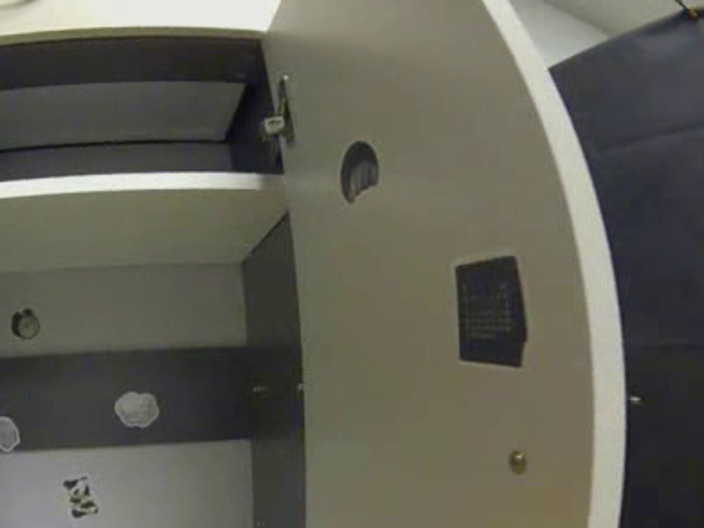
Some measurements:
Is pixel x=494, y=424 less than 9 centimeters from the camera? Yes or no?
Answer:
no
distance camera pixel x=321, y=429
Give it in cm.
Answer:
34.2
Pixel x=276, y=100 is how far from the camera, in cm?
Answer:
43.1
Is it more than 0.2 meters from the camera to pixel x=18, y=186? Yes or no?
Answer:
yes
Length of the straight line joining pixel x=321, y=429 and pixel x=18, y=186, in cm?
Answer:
29.0
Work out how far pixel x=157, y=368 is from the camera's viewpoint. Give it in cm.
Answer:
57.8
